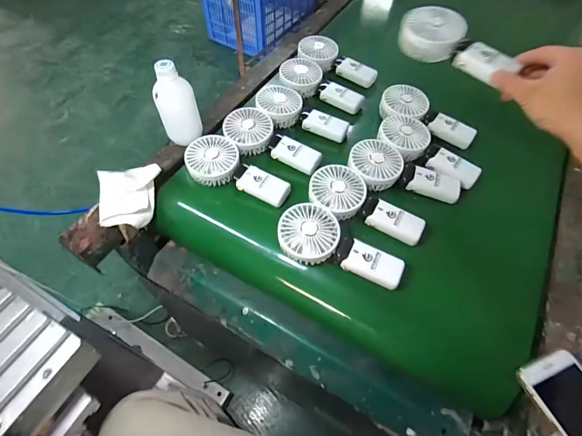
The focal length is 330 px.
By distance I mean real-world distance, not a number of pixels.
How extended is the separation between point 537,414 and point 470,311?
15.6cm

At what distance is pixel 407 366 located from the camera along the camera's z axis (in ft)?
1.762

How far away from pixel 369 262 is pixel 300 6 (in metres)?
2.104

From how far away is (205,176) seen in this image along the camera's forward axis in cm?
55.8

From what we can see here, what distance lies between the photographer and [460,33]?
0.497 m

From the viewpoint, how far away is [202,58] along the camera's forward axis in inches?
83.00

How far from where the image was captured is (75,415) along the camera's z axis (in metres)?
0.394

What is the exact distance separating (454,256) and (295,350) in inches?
11.99

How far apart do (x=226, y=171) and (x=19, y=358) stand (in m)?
0.352

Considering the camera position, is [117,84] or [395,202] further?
[117,84]

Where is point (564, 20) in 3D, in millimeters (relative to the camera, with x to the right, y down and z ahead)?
(1053, -762, 1289)

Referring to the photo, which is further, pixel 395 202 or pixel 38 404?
pixel 395 202

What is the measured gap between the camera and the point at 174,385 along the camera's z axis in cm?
96.3

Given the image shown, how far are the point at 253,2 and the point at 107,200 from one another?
5.845ft

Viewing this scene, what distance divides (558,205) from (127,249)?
2.400 feet

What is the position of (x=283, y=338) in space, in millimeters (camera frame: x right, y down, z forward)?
(-12, 207, 576)

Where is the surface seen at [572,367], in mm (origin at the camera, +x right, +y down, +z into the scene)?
(340, 181, 405)

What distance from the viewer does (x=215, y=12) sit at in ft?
6.596

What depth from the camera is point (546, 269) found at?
479 mm

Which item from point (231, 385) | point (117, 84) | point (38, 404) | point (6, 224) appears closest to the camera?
point (38, 404)

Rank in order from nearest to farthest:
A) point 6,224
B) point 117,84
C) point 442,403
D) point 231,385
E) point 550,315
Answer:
point 550,315
point 442,403
point 231,385
point 6,224
point 117,84

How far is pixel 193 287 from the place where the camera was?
627mm

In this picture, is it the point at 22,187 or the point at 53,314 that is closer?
the point at 53,314
